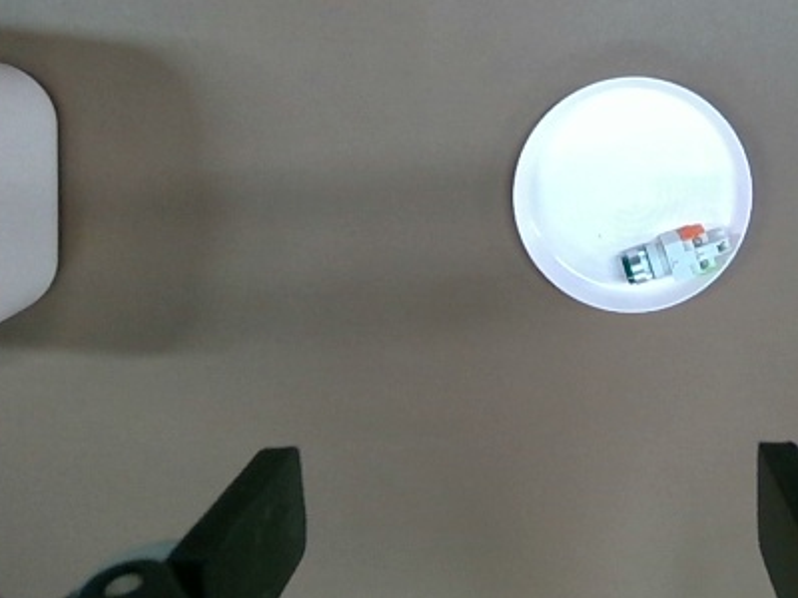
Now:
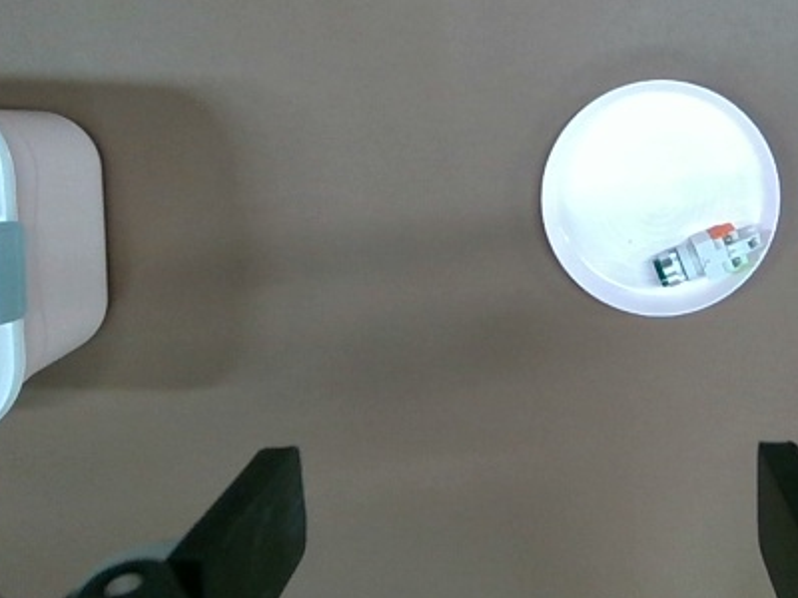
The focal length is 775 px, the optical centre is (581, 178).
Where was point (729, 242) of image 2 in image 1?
[698, 244]
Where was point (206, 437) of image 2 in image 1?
[155, 405]
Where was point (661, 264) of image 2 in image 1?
[629, 261]
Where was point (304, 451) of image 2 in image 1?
[256, 425]
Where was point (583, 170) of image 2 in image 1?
[558, 161]
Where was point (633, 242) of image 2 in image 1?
[602, 237]
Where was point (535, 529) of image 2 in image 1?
[485, 513]
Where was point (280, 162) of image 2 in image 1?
[247, 131]
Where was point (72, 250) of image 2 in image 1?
[23, 209]
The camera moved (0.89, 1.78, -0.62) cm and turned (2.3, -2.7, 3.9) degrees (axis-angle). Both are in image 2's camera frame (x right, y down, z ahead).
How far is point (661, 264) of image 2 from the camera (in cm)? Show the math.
In image 1: (629, 261)
Lens distortion: small
Without the rotation = (629, 261) rotated by (-2.3, 2.7, -3.9) degrees = (673, 288)
Shift in y = 288 - 264 = 24 px
Pixels from centre = 288 - 178 = 110 px
Depth = (focal length * move down - pixels from centre * move ahead) / shift = (775 * 1.78 - 110 * (-0.62)) / 24 = (1379.5 - (-68.2)) / 24 = 1447.7 / 24 = 60.3 cm
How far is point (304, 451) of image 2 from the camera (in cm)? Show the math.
In image 1: (256, 425)
Lens distortion: small
Without the rotation = (256, 425) rotated by (-2.3, 2.7, -3.9) degrees = (312, 475)
Shift in y = 475 - 451 = 24 px
Pixels from centre = 475 - 178 = 297 px
Depth = (focal length * move down - pixels from centre * move ahead) / shift = (775 * 1.78 - 297 * (-0.62)) / 24 = (1379.5 - (-184.14)) / 24 = 1563.64 / 24 = 65.2 cm
